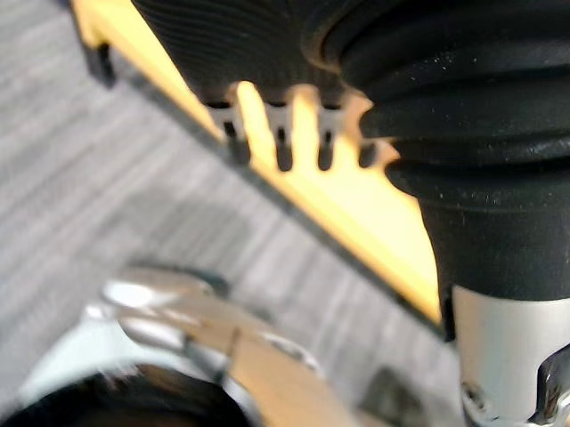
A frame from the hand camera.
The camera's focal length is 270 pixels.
Between point x=85, y=157 and point x=292, y=224, the one more in the foreground is point x=85, y=157.
In the real scene, point x=191, y=172 and point x=548, y=362 are separated by 570 mm, point to point.
From the lens, point x=548, y=362 is about 76 mm away.
Point x=404, y=42 has a depth from the camera of 54 mm.
From the lens, point x=12, y=22 is about 480 mm away.
In this image, the depth of point x=191, y=172 is roughly 551 mm.
